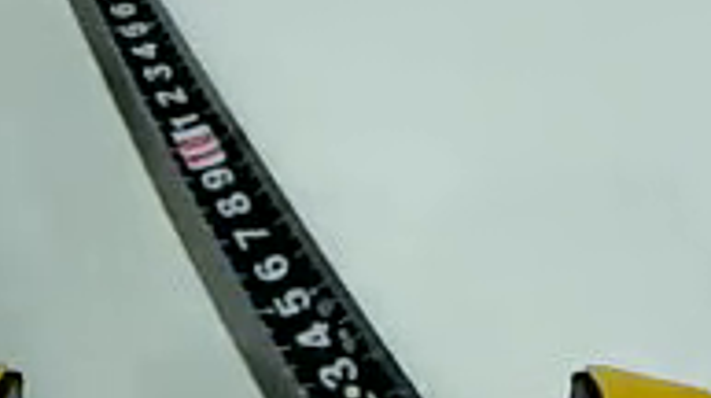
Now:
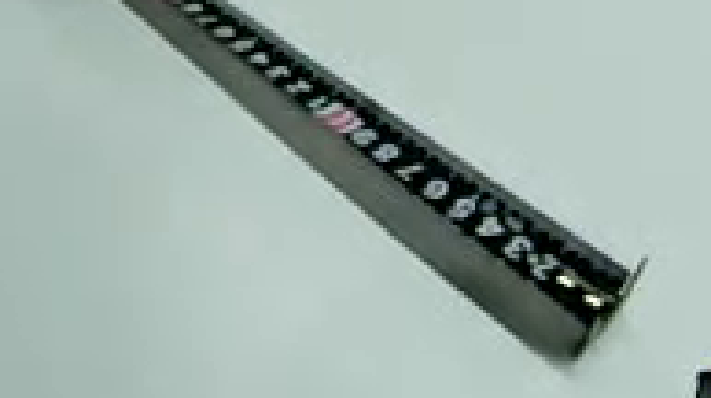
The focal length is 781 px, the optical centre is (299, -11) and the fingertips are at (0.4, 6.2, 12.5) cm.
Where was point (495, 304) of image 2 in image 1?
out of view
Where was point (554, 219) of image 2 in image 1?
[390, 352]
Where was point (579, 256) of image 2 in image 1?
out of view
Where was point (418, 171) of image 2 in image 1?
[260, 238]
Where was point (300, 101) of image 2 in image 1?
[164, 116]
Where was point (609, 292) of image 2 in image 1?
out of view
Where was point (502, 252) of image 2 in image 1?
[316, 375]
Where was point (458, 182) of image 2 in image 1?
[301, 265]
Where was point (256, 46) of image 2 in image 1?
[150, 33]
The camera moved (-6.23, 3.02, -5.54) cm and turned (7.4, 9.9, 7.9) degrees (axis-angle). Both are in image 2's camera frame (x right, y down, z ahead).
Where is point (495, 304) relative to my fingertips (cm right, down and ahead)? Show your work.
Same point in image 1: out of view, so can't triangulate
Estimated depth ≈ 19.0 cm
Right of the camera ≈ 5.2 cm
Down from the camera ≈ 8.3 cm
From the fingertips = (right, down, depth) - fingertips = (5.2, 8.3, 19.0) - (0.4, 6.2, 12.5) = (4.8, 2.1, 6.5) cm
Between the fingers? no
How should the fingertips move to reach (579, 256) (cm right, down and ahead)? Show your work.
Same point in image 1: out of view, so can't triangulate
Estimated depth ≈ 18.7 cm
Right of the camera ≈ 7.3 cm
Down from the camera ≈ 7.0 cm
From the fingertips = (right, down, depth) - fingertips = (7.3, 7.0, 18.7) - (0.4, 6.2, 12.5) = (6.9, 0.8, 6.2) cm
Between the fingers? no
